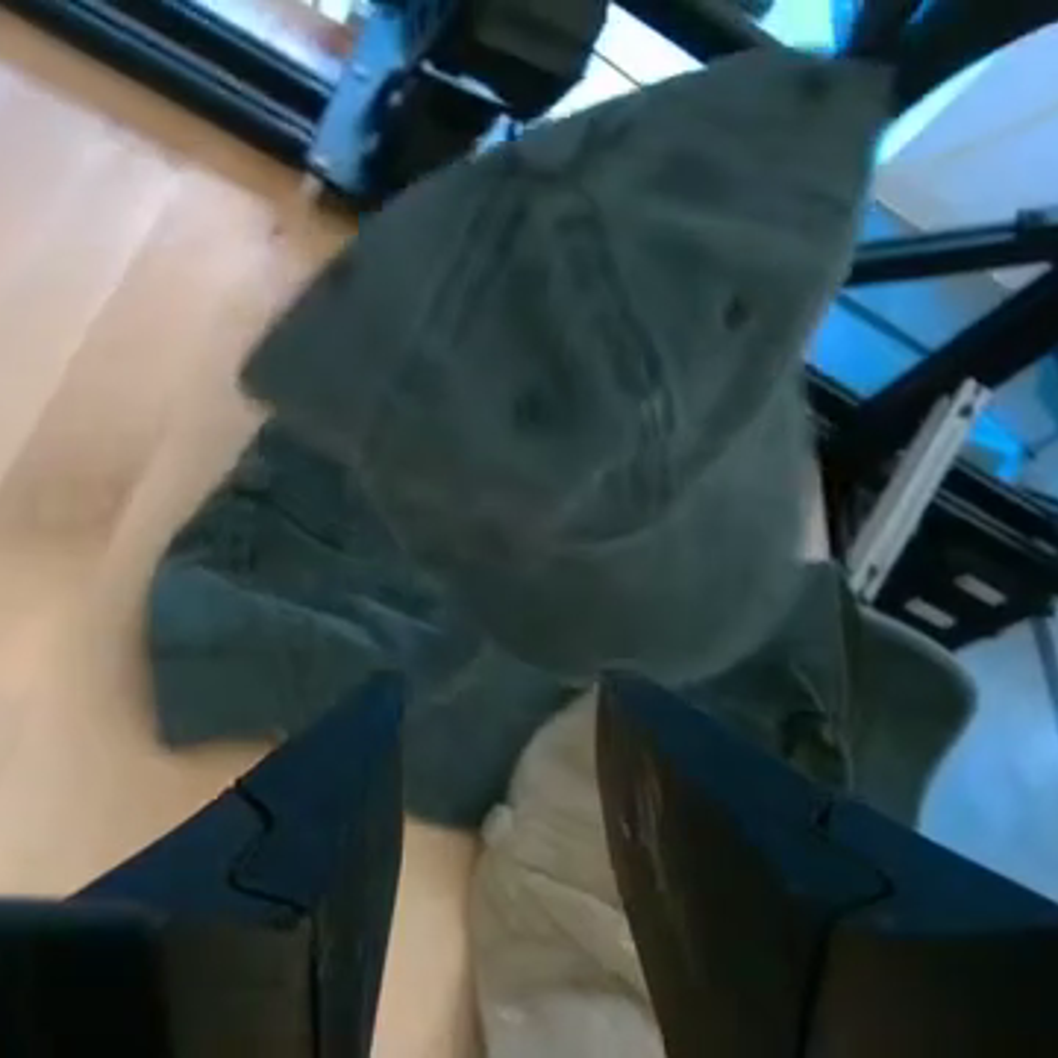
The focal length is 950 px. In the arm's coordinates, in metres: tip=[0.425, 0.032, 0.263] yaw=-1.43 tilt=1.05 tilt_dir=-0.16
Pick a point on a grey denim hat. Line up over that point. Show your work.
Grey denim hat: pixel (533, 354)
Where the gripper would land: (65, 1035)
Gap right in the picture ~ 0.053 m
Gap up in the picture ~ 0.139 m
Picture right, in the arm's axes = (cos(yaw), sin(yaw)) = (cos(-1.43), sin(-1.43)) = (0.140, -0.990)
Picture up, in the arm's axes = (-sin(yaw), cos(yaw)) = (0.990, 0.140)
Move = gap right * picture right + gap up * picture up = 0.053 * (0.140, -0.990) + 0.139 * (0.990, 0.140) = (0.145, -0.033) m
Goal = tip + move = (0.425, 0.032) + (0.145, -0.033) = (0.570, -0.001) m
Length of the move = sqrt(0.145**2 + (-0.033)**2) = 0.149 m
Lined up already (within 0.02 m)? 0.149 >= 0.02, so no
